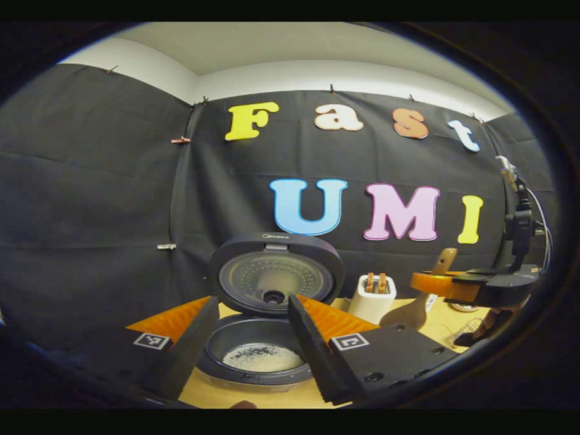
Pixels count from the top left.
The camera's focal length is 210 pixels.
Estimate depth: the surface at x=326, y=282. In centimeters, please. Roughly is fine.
36 cm

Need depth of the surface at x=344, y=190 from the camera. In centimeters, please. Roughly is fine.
89 cm

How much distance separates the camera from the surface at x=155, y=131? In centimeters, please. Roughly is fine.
81 cm

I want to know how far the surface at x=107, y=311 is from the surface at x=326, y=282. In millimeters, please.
1010 mm

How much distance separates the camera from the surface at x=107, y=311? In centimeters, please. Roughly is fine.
56 cm

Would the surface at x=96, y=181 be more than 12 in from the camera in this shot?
Yes

